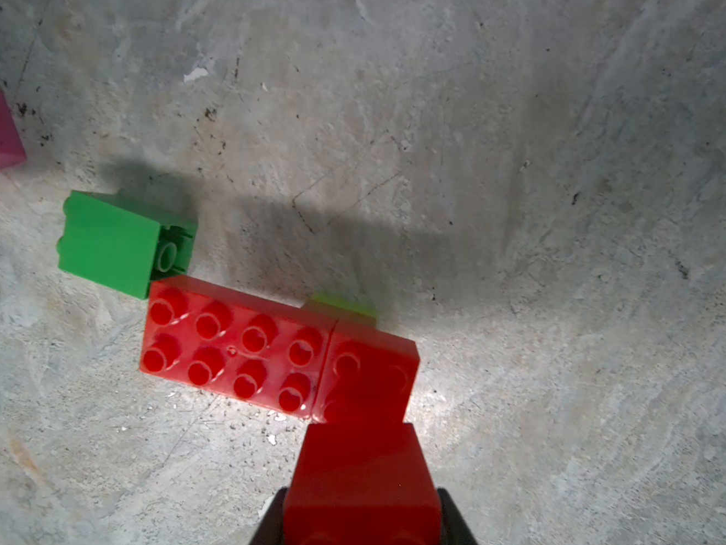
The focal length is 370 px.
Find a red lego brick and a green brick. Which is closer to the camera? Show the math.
Red lego brick: at (361, 509), depth ≈ 7.3 cm
Green brick: at (127, 243), depth ≈ 14.9 cm
Depths: 7.3 < 14.9
Answer: red lego brick
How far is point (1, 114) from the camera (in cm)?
16.9
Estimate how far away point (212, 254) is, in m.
0.182
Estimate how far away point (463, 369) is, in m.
0.186
